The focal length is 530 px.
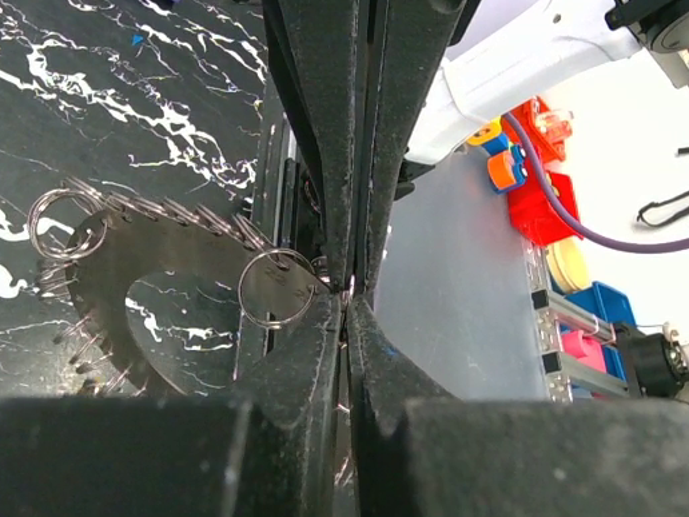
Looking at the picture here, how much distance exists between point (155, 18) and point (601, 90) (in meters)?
2.764

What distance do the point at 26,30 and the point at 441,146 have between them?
0.356 metres

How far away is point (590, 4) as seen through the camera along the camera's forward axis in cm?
34.8

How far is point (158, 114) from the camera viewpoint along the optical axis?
474 mm

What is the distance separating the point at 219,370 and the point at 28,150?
22.0 cm

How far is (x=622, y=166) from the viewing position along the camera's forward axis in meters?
2.496

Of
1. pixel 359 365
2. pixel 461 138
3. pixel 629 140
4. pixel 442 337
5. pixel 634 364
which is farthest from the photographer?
pixel 629 140

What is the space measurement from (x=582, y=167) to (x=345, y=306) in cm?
282.0

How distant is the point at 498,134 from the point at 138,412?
0.917m

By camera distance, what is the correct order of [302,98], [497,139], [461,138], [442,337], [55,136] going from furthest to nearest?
1. [497,139]
2. [442,337]
3. [461,138]
4. [55,136]
5. [302,98]

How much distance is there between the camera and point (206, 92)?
524 millimetres

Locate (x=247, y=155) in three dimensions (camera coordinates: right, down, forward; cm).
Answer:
(-9.9, -10.5, 53.4)

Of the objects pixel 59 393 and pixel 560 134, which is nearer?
pixel 59 393

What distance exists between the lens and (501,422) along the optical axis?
0.033m

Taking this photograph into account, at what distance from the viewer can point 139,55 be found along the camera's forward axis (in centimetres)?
48.2

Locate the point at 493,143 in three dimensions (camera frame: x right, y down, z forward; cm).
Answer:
(26.0, -20.1, 90.4)

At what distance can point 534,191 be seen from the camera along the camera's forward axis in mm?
882

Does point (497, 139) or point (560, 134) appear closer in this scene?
point (497, 139)

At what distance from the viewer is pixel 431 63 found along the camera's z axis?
0.361ft

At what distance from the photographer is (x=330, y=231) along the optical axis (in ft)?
0.429

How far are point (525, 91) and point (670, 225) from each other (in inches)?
89.72

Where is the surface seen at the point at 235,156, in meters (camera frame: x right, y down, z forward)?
(-0.109, -0.102, 0.522)

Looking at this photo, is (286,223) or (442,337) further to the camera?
(442,337)
